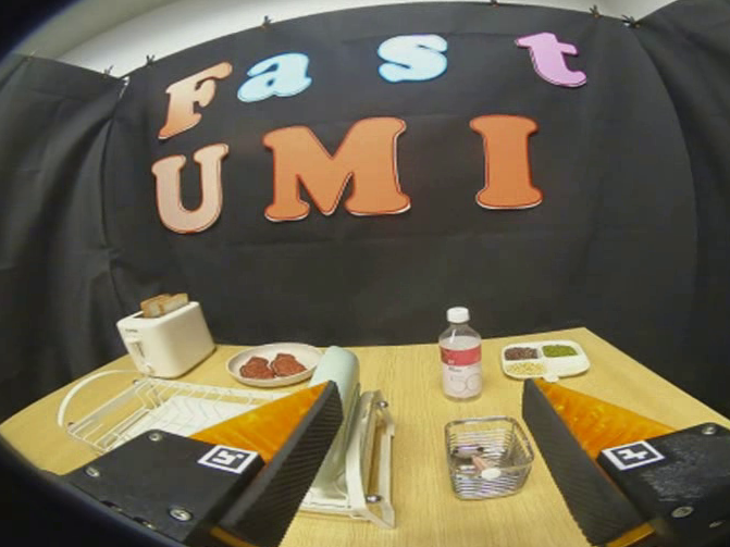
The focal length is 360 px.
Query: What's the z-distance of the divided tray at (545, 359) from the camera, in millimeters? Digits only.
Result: 569
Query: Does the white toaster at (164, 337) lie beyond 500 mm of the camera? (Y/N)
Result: Y
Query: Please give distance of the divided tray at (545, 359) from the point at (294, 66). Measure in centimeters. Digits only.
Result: 93.6
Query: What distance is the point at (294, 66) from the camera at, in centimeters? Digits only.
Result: 73.3
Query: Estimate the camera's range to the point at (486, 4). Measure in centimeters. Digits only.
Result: 61.9
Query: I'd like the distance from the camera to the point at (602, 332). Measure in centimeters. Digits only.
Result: 70.9
